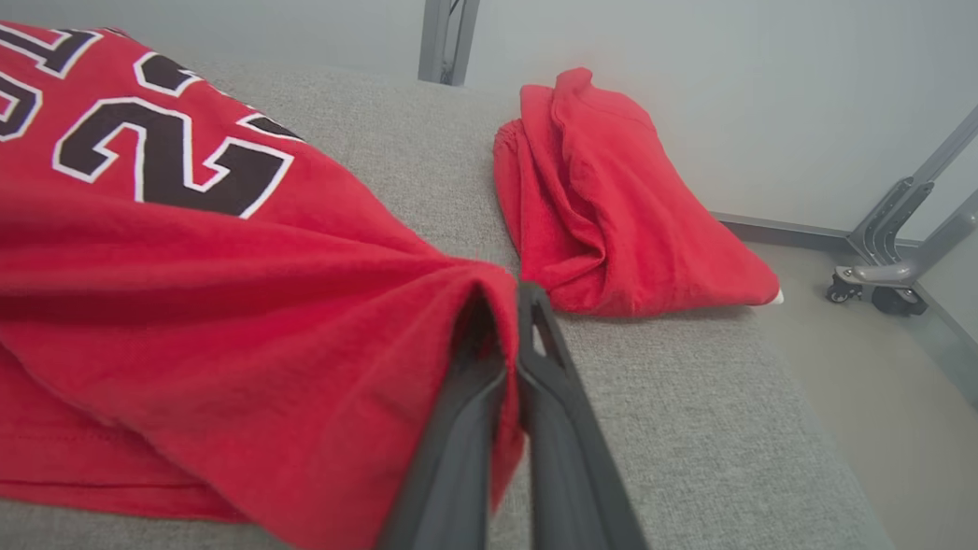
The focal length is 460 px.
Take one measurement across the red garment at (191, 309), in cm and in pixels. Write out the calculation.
Real span ≈ 14.2 cm
Edge pixels: (157, 515), (227, 96)
Span in the image = √((227 - 157)² + (515 - 96)²) = 425 px
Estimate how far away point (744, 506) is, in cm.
17.8
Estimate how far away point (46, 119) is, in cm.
15.8
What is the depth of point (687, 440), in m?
0.190
